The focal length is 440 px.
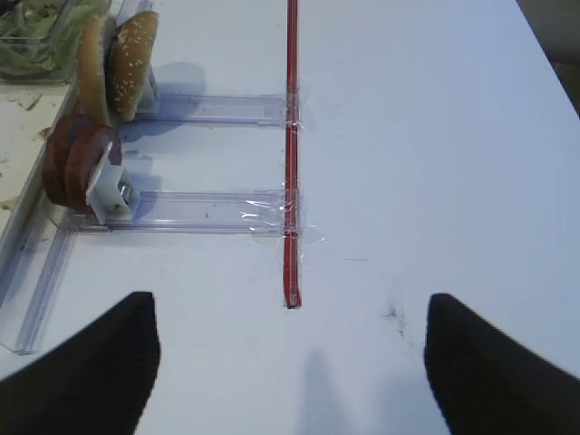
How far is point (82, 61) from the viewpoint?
302 millimetres

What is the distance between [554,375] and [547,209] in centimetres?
29.2

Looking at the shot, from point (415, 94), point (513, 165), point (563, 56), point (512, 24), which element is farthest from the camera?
point (563, 56)

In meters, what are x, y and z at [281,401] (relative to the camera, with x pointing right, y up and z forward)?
(-0.006, -0.109, 0.247)

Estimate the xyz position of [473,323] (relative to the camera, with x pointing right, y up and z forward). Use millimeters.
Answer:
(40, -26, 98)

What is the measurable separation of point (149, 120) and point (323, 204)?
16.6 cm

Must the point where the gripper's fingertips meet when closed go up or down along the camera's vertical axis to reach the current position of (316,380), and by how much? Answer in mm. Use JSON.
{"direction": "down", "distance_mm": 68}

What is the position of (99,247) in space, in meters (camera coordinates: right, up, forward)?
(-0.130, -0.030, 0.300)

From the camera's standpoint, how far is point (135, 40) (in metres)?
0.309

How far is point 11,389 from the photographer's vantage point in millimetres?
74

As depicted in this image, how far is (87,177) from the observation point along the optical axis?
27.3 cm

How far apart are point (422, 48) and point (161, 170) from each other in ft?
0.942

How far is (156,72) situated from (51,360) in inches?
14.56

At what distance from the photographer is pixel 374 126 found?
14.93 inches

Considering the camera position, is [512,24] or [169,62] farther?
[512,24]

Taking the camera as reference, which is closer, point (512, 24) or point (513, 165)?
point (513, 165)

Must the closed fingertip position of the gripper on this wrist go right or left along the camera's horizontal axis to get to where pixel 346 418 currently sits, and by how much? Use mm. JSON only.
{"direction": "right", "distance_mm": 30}

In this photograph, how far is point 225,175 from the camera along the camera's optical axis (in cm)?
34.1

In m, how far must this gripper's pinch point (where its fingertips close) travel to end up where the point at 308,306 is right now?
0.164

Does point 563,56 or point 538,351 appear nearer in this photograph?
point 538,351

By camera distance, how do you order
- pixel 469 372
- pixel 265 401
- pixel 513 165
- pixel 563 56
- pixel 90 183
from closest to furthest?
pixel 469 372, pixel 265 401, pixel 90 183, pixel 513 165, pixel 563 56

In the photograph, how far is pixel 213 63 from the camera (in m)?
0.422

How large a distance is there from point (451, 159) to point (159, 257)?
0.238 m

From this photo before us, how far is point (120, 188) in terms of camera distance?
0.288m

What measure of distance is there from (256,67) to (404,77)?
0.140 m

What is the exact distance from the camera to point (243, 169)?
1.135 feet

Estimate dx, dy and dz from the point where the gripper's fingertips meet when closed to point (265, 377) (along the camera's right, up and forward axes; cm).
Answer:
(-1.6, -6.6, 13.4)
